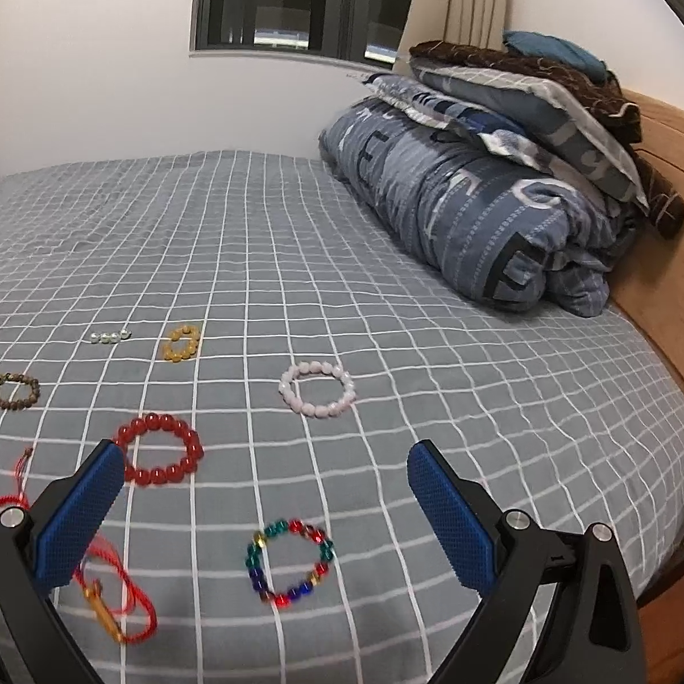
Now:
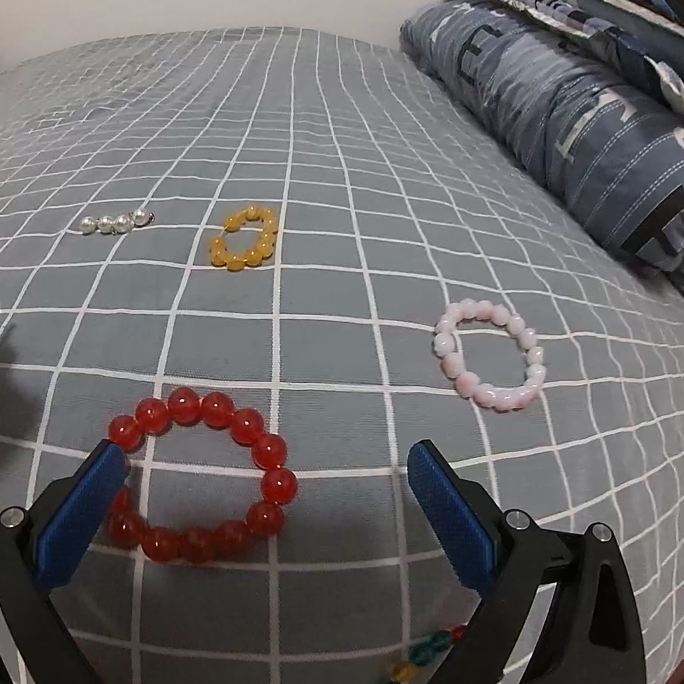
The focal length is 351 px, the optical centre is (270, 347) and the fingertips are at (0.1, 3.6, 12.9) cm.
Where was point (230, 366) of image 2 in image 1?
[173, 404]
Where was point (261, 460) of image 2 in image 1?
[186, 441]
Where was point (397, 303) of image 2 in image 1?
[260, 370]
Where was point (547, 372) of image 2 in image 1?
[356, 395]
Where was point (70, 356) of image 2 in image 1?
[96, 404]
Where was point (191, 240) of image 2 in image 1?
[153, 346]
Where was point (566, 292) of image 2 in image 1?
[395, 345]
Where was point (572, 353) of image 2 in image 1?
[386, 382]
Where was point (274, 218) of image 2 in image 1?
[198, 331]
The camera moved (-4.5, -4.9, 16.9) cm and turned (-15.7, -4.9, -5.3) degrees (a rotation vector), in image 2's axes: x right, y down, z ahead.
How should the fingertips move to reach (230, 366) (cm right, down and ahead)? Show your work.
In image 1: (173, 404)
Lens distortion: too large to triangulate
Depth: about 15.1 cm
Right of the camera = (x - centre x) * depth / focal length = (230 - 270) * 15.1 / 351 = -1.7 cm
Down from the camera = (y - centre y) * depth / focal length = (366 - 347) * 15.1 / 351 = 0.8 cm
Offset = (right, down, depth) - fingertips = (-1.7, 0.8, 15.1) - (0.1, 3.6, 12.9) = (-1.8, -2.8, 2.2) cm
Between the fingers? no
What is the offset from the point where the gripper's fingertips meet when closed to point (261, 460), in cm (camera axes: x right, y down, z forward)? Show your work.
In image 1: (186, 441)
Lens distortion: small
With the camera's turn undone = (186, 441) rotated by (15.7, 4.9, 5.3) degrees = (216, 336)
Shift in y = 336 - 460 = -124 px
Pixels from centre = 336 - 347 = -11 px
Depth = (focal length * move down - pixels from centre * move ahead) / shift = (351 * (-4.9) - (-11) * 16.9) / (-124) = (-1719.9 - (-185.9)) / (-124) = -1534 / (-124) = 12.4 cm
Right of the camera = (x - centre x) * depth / focal length = (261 - 270) * 12.4 / 351 = -0.3 cm
Down from the camera = (y - centre y) * depth / focal length = (460 - 347) * 12.4 / 351 = 4.0 cm
Offset = (right, down, depth) - fingertips = (-0.3, 4.0, 12.4) - (0.1, 3.6, 12.9) = (-0.4, 0.4, -0.5) cm
Between the fingers? yes
